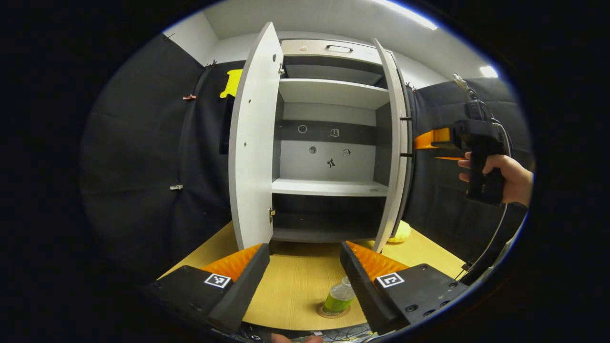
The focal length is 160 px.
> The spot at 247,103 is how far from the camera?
The estimated depth of the spot at 247,103 from the camera is 9.5 inches.
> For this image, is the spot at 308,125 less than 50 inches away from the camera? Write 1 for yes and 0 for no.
1
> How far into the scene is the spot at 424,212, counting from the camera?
The scene depth at the spot at 424,212 is 33.7 inches.
